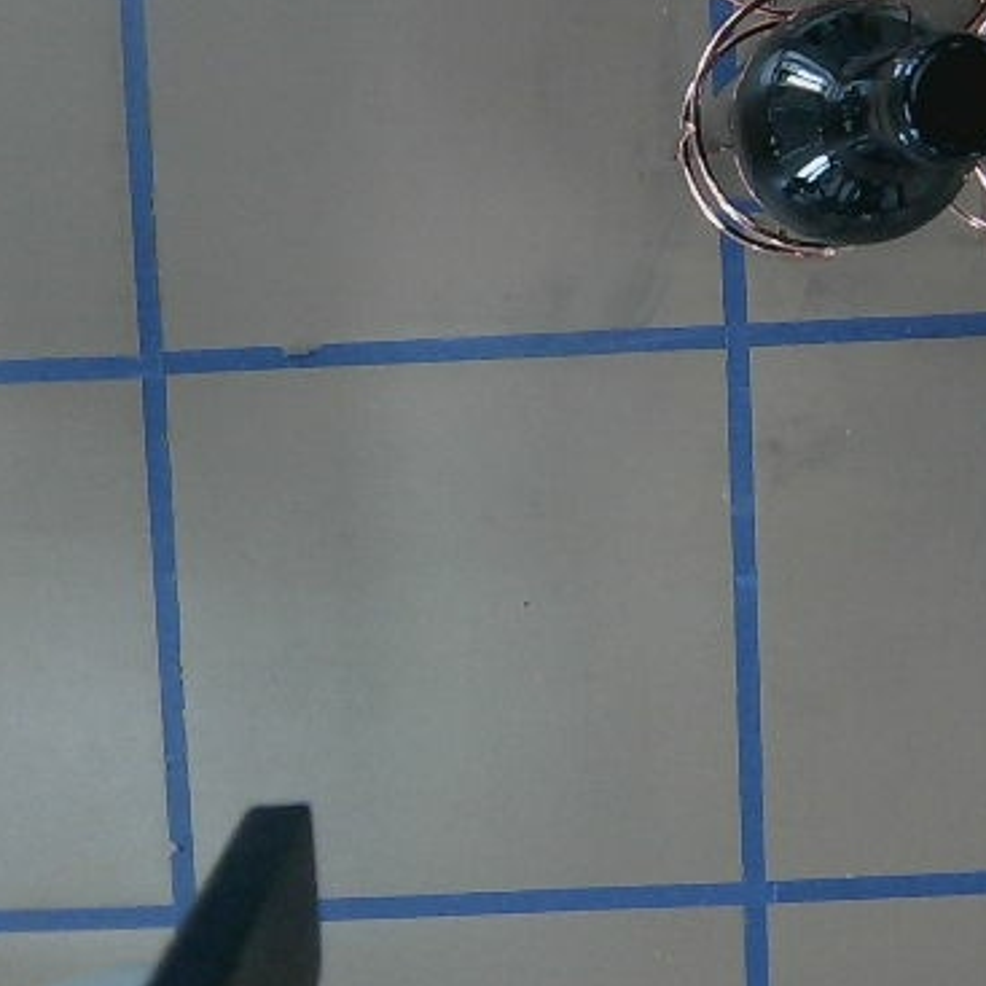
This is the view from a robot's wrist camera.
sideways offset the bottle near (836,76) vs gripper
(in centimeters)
5.3 right
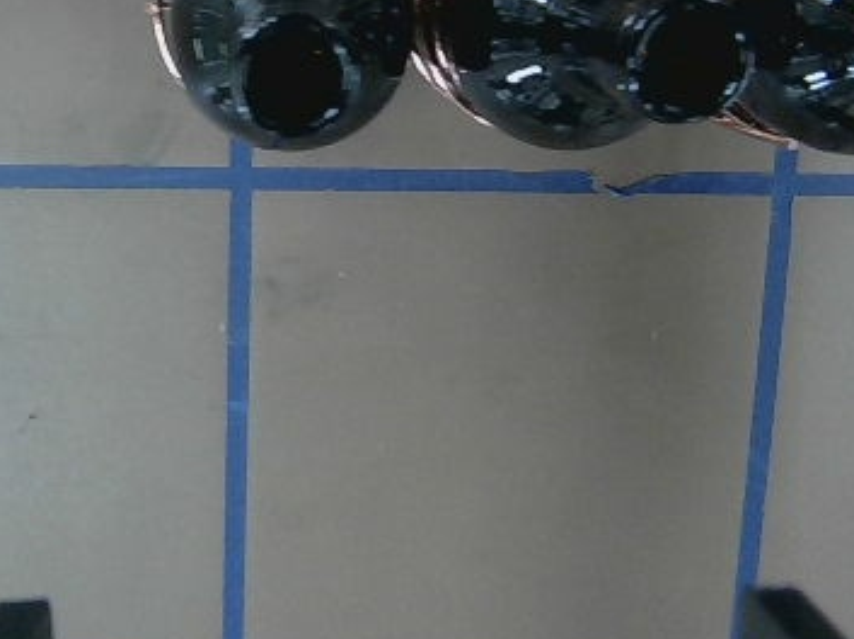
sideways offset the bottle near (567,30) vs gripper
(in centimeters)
5.7 right
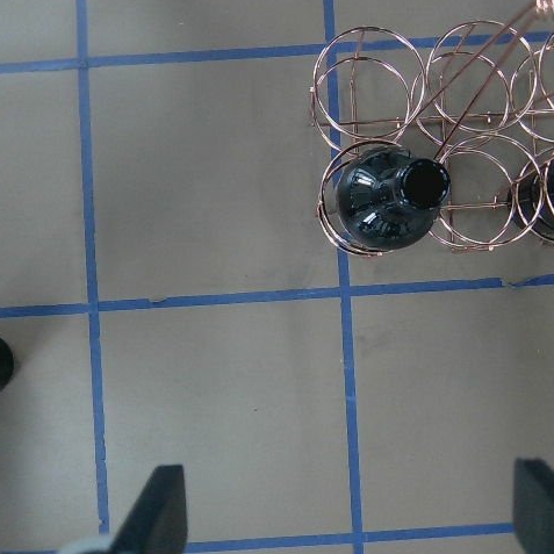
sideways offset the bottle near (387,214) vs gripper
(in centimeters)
3.9 right
